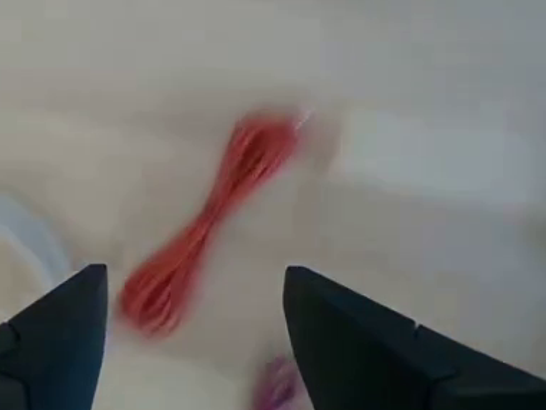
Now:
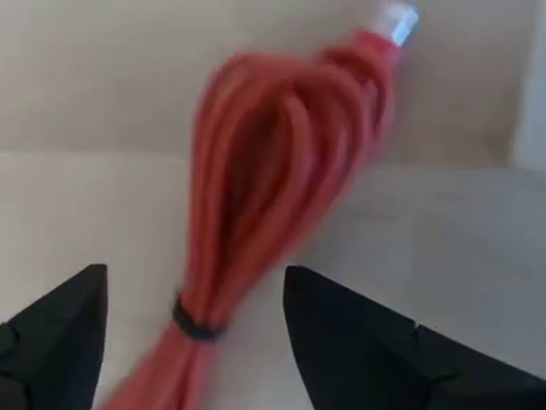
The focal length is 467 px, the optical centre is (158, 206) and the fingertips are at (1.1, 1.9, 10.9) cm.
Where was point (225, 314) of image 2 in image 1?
[226, 211]
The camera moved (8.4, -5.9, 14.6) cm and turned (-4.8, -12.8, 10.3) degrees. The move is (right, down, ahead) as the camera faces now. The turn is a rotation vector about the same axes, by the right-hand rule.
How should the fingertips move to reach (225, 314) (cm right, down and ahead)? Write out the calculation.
In image 1: (226, 211)
Lens distortion: small
With the camera's turn undone = (226, 211) rotated by (4.8, 12.8, -10.3) degrees = (334, 148)
Disparity in y = 148 - 314 = -166 px
Pixels from centre = 148 - 206 = -58 px
Depth = (focal length · move down - pixels from centre · move ahead) / disparity = (467 · (-5.9) - (-58) · 14.6) / (-166) = (-2755.3 - (-846.8)) / (-166) = -1908.5 / (-166) = 11.5 cm
Right of the camera = (x - centre x) · depth / focal length = (225 - 158) · 11.5 / 467 = 1.6 cm
Down from the camera = (y - centre y) · depth / focal length = (314 - 206) · 11.5 / 467 = 2.7 cm
Offset = (right, down, depth) - fingertips = (1.6, 2.7, 11.5) - (1.1, 1.9, 10.9) = (0.5, 0.8, 0.6) cm
Between the fingers? yes
